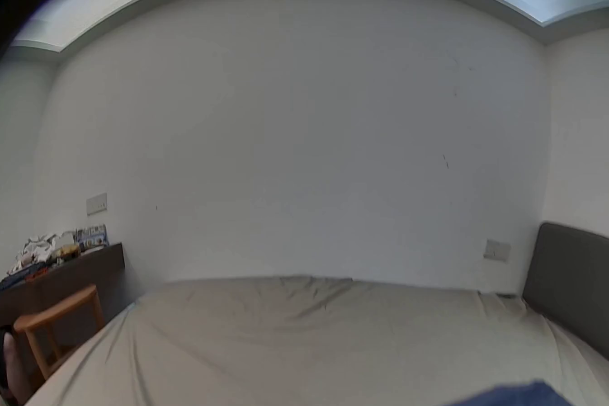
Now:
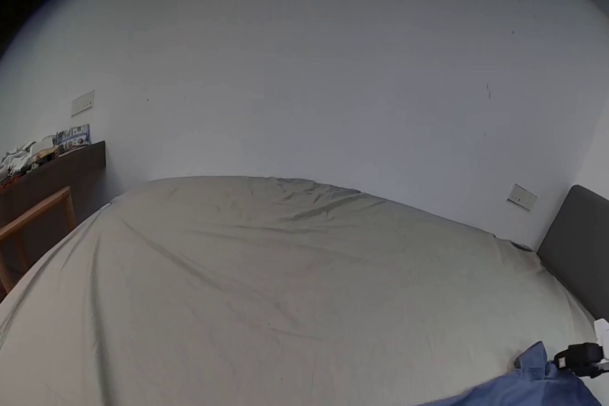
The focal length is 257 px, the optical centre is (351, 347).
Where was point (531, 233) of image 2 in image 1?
[512, 281]
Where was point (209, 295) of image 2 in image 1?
[240, 388]
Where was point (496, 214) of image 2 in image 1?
[476, 272]
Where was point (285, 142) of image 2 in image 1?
[282, 244]
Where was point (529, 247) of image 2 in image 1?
[513, 293]
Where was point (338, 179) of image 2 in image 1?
[331, 271]
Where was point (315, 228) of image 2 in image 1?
[316, 322]
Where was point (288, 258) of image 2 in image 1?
[297, 353]
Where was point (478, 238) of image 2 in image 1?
[462, 300]
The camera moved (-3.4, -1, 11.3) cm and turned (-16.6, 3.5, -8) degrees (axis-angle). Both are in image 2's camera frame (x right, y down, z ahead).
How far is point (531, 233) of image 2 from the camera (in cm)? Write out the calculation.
Same point in image 1: (512, 281)
Lens distortion: too large to triangulate
Estimated depth ≈ 109.4 cm
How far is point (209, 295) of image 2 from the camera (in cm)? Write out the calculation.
Same point in image 1: (240, 388)
Lens distortion: too large to triangulate
Estimated depth ≈ 34.7 cm
